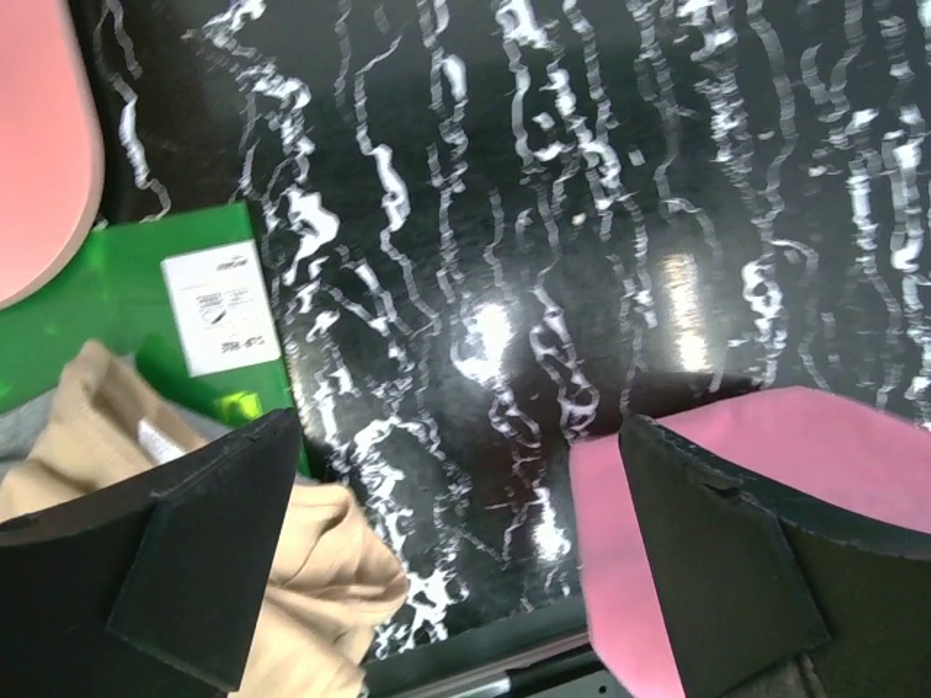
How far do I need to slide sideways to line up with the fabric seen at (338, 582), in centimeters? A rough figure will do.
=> 7 cm left.
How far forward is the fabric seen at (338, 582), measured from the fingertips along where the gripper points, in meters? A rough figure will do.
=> About 0.03 m, forward only.
